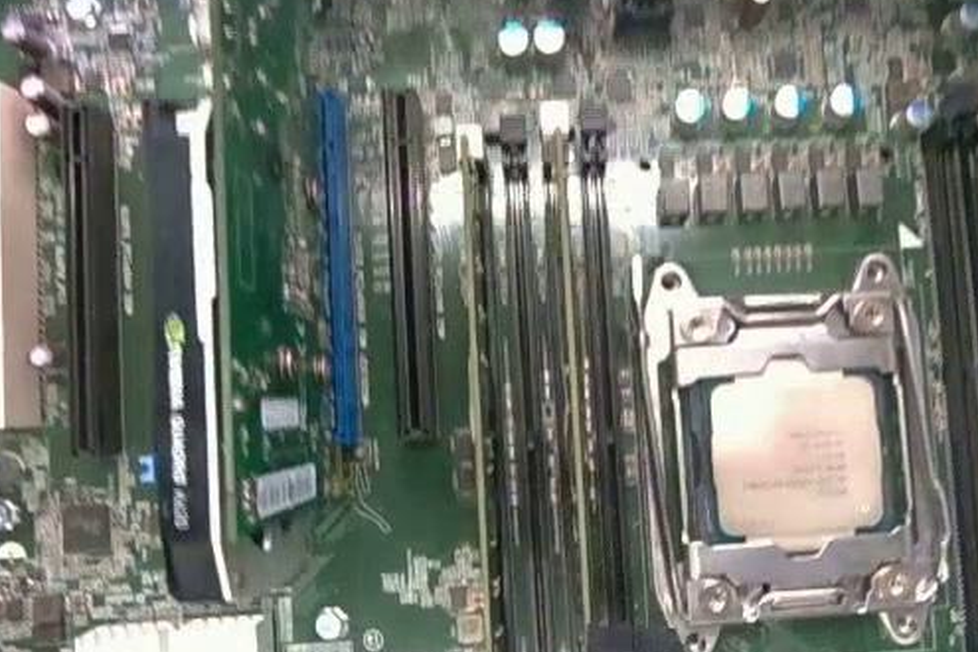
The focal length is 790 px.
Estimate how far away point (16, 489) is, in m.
0.20
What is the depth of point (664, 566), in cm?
20.2
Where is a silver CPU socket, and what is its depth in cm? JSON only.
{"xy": [793, 485], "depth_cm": 19.9}
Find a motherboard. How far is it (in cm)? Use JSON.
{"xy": [591, 261], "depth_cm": 20.6}
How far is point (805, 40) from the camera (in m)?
0.21
